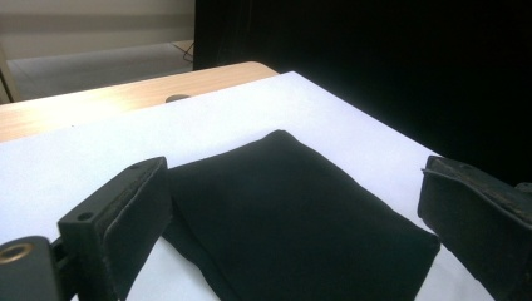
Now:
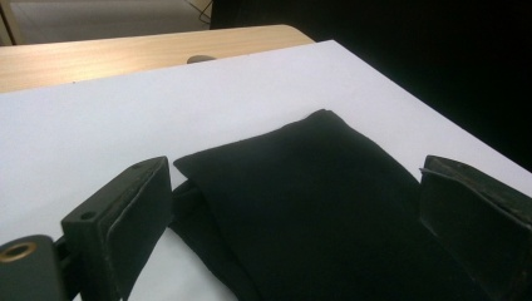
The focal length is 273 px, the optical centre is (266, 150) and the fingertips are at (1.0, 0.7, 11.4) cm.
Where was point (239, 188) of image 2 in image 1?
[206, 194]
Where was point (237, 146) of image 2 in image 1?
[203, 162]
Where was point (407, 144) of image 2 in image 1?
[353, 155]
